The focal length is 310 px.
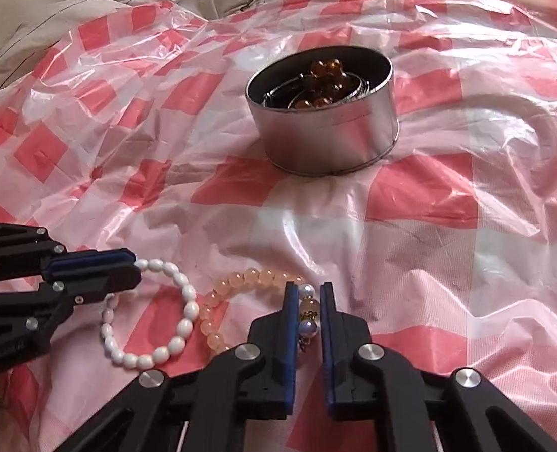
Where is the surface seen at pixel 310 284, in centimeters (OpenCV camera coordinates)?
(1.4, 2.6, 13.7)

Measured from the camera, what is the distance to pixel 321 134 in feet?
0.54

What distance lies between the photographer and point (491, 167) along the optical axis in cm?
13.4

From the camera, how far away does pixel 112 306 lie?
0.17 metres

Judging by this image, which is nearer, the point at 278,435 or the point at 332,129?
the point at 278,435

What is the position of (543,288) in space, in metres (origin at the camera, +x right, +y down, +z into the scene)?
(0.110, 0.028, 0.092)

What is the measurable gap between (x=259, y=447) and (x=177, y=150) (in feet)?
0.78

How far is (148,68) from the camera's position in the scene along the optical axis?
413 mm

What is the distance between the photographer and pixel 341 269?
137mm

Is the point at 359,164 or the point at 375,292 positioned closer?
the point at 375,292

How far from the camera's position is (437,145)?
15.9cm

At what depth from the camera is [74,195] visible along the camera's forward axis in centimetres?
30.0

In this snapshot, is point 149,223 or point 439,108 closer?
point 439,108

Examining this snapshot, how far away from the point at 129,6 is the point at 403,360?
632mm

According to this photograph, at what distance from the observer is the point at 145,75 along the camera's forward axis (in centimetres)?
40.0

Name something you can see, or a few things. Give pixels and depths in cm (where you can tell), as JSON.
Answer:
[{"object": "round silver tin", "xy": [328, 127], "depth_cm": 16.0}, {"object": "peach round-bead bracelet", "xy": [235, 285]}]

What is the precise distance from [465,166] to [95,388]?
236 mm

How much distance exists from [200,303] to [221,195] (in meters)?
0.07
